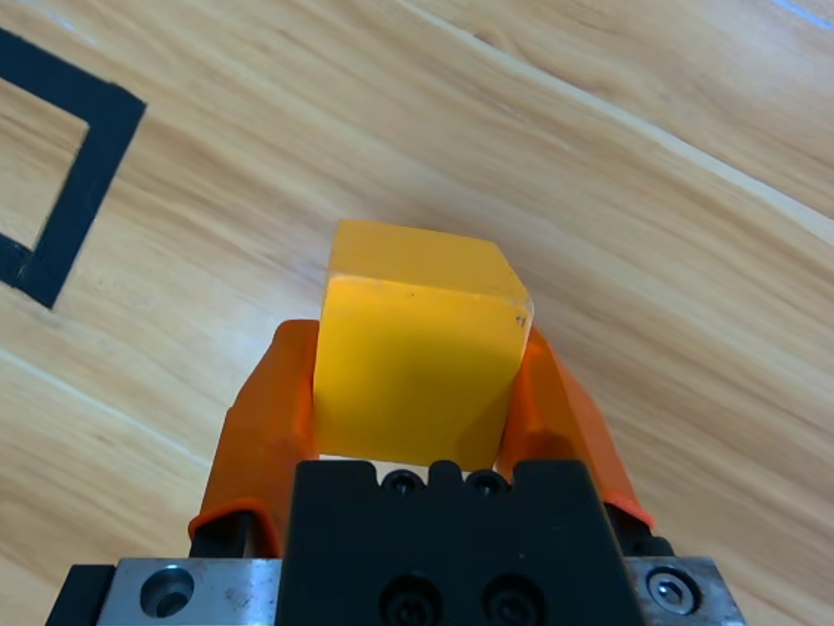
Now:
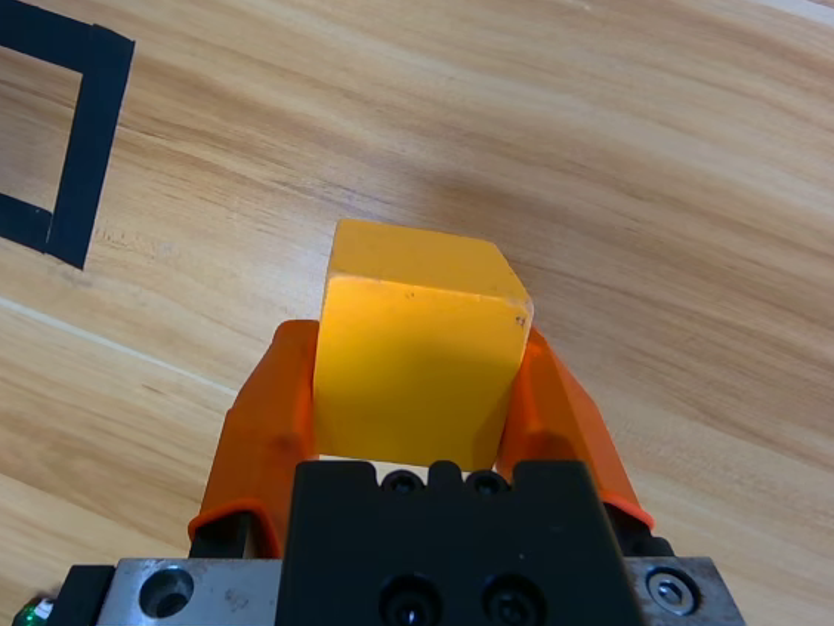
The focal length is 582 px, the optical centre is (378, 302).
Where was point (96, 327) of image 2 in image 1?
[55, 369]
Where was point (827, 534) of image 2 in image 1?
out of view
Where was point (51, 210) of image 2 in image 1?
[29, 247]
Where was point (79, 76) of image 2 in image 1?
[85, 125]
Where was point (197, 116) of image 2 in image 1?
[196, 181]
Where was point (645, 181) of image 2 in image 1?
[600, 304]
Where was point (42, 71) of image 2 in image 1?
[48, 115]
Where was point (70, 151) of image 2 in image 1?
[62, 194]
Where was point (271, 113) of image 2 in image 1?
[268, 190]
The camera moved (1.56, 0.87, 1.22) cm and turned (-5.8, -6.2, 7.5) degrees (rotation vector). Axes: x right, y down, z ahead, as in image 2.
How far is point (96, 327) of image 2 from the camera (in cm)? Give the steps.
In image 1: (55, 369)
Lens distortion: small
With the camera's turn undone = (55, 369) rotated by (5.8, 6.2, -7.5) degrees = (142, 343)
Parallax in x = 142 - 96 = 46 px
Pixels from centre = 142 - 378 = -236 px
Depth = (focal length * move right - pixels from centre * move ahead) / parallax = (582 * 1.56 - (-236) * 1.22) / 46 = (907.92 - (-287.92)) / 46 = 1195.84 / 46 = 26.0 cm
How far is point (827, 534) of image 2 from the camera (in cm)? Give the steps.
In image 1: out of view, so can't triangulate
Depth by eye ≈ 23.9 cm
